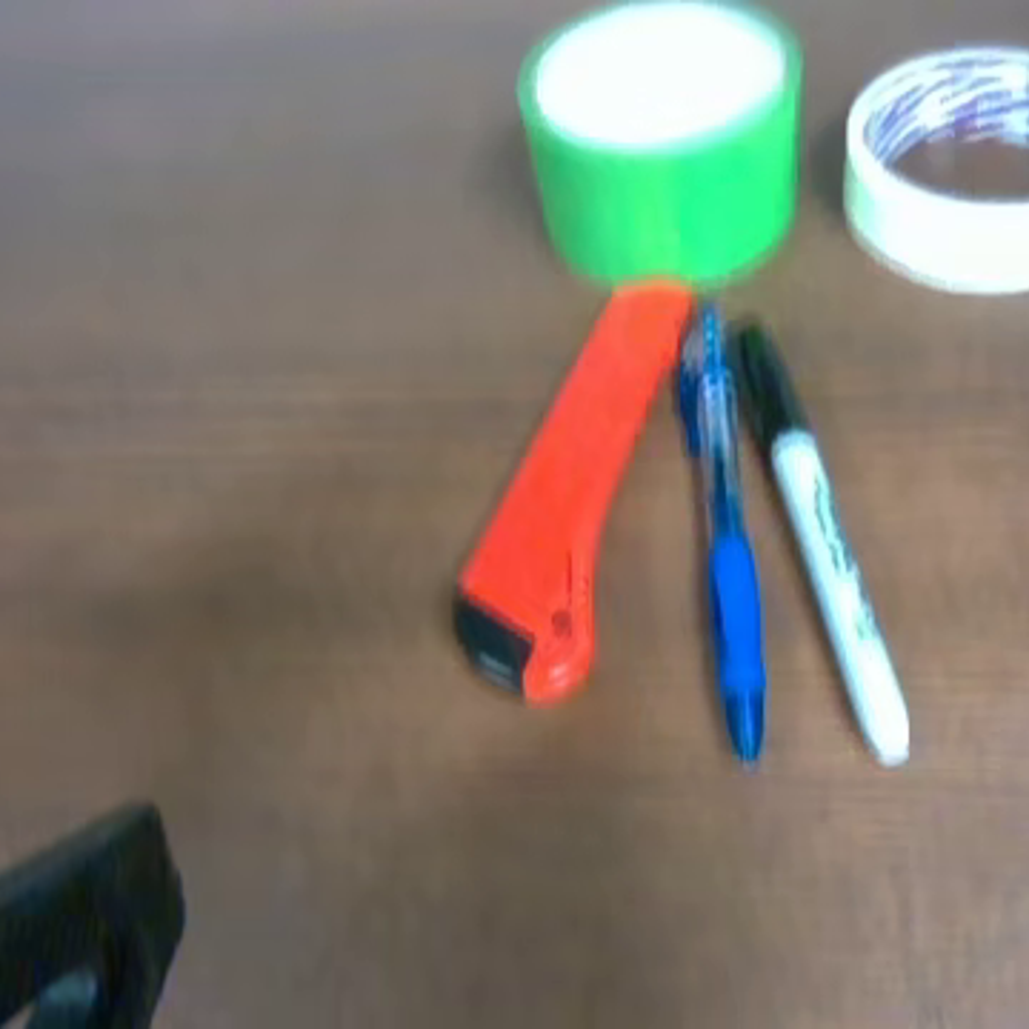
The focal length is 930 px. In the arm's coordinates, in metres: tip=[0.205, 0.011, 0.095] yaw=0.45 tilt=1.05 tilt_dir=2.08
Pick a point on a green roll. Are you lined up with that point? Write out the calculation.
Green roll: at (664, 81)
Where the gripper would land, going straight down: (686, 1006)
Gap right in the image ~ 0.004 m
Gap up in the image ~ 0.258 m
Image right, in the arm's axes = (cos(yaw), sin(yaw)) = (cos(0.45), sin(0.45)) = (0.900, 0.435)
Image up, in the arm's axes = (-sin(yaw), cos(yaw)) = (-0.435, 0.900)
Move = gap right * image right + gap up * image up = 0.004 * (0.900, 0.435) + 0.258 * (-0.435, 0.900) = (-0.109, 0.234) m
Goal = tip + move = (0.205, 0.011) + (-0.109, 0.234) = (0.096, 0.245) m
Distance to move = sqrt((-0.109)**2 + 0.234**2) = 0.258 m
Lined up (within 0.02 m)? 0.258 >= 0.02, so no
